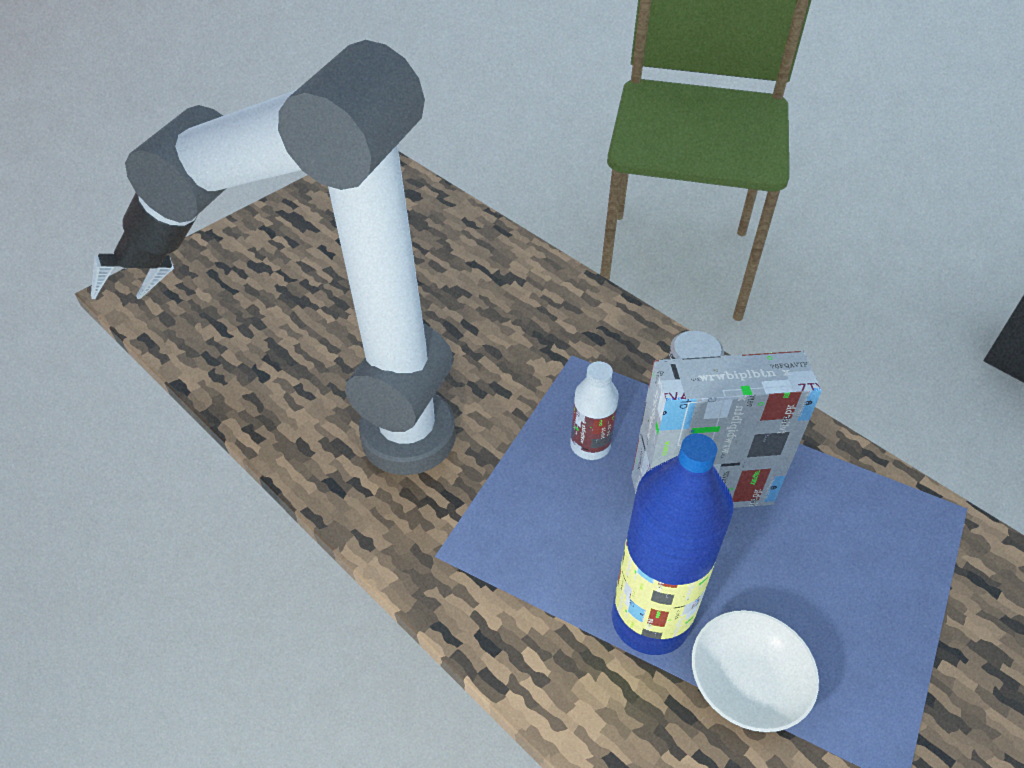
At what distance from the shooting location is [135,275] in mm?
1326

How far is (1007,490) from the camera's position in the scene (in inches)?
79.06

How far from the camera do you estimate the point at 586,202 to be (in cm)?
273.2

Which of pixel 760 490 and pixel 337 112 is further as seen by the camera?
pixel 760 490

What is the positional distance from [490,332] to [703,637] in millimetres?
538

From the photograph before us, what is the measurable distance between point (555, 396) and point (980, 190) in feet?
7.498

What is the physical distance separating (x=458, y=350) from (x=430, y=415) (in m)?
0.187

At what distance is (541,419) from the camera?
3.743ft

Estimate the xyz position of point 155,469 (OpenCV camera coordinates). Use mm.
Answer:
(-843, 202, 2026)

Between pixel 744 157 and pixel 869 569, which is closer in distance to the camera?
pixel 869 569

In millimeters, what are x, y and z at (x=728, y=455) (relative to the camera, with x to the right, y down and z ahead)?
(244, 81, 965)

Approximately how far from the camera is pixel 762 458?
3.203ft

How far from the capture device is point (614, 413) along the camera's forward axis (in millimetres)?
1046

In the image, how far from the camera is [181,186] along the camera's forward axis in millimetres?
939

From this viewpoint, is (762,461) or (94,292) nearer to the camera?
(762,461)

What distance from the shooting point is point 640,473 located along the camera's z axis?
3.365ft

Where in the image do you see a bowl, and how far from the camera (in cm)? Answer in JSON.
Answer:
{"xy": [755, 671], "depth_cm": 90.9}

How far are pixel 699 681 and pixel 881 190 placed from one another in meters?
2.357
